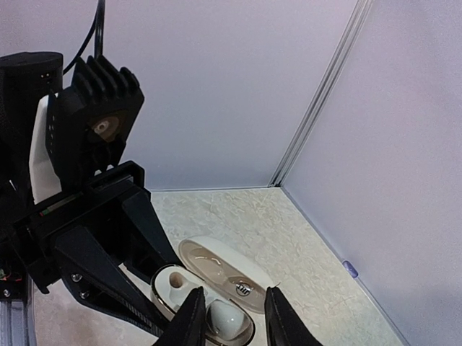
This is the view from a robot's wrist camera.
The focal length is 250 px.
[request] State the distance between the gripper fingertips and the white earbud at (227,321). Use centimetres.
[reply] 1.0 centimetres
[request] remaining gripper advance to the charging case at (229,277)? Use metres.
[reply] 0.013 metres
